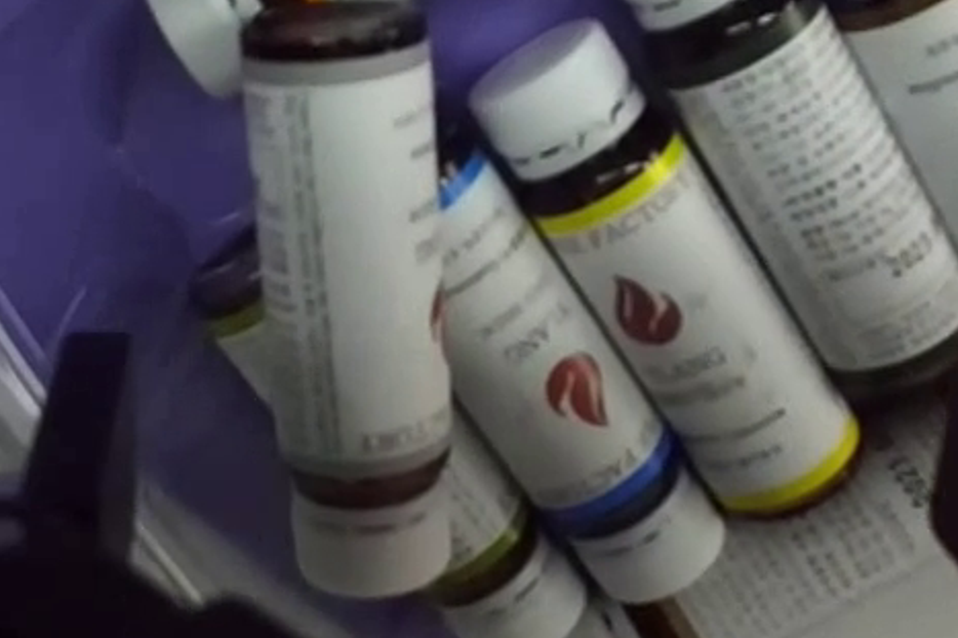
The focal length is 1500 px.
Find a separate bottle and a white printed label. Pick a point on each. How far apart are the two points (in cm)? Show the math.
Separate bottle: at (753, 66), depth ≈ 20.1 cm
White printed label: at (799, 148), depth ≈ 20.4 cm
Gap across the image ≈ 1.3 cm
Depth gap = 20.4 - 20.1 = 0.3 cm
Distance = √(gap across the image² + depth gap²) = √(1.3² + 0.3²) = 1.3 cm
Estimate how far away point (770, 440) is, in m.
0.218
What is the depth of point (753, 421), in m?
0.217
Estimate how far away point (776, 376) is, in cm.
21.6
